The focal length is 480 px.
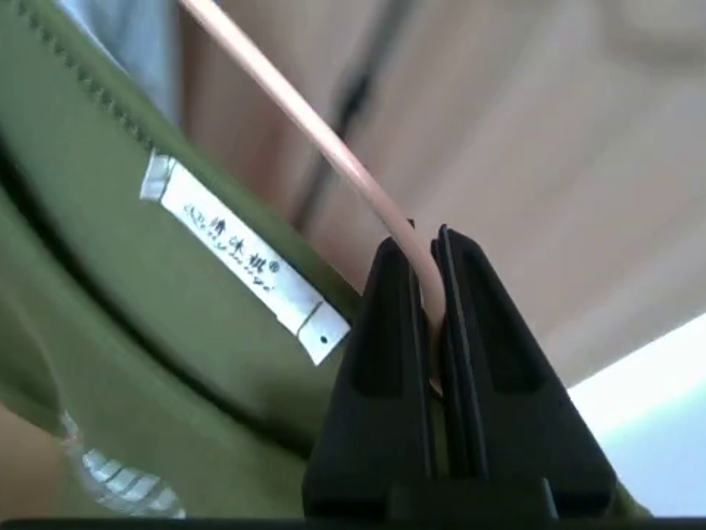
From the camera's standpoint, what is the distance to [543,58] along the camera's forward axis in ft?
2.107

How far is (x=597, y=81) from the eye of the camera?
66.3 centimetres

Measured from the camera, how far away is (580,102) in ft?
2.266

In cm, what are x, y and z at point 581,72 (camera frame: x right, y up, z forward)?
(32.4, 27.2, 65.4)

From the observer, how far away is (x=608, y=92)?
67.3 centimetres

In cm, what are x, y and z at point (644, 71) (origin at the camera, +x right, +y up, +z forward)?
(41.1, 27.3, 64.1)

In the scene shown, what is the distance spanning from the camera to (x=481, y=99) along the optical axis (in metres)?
0.699

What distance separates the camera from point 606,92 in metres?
0.673

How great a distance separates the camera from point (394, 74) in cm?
67.2

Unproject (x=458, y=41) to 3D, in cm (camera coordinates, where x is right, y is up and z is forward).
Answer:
(14.0, 29.7, 62.9)

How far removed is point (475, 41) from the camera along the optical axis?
0.628 metres

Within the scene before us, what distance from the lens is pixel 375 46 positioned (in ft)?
2.108
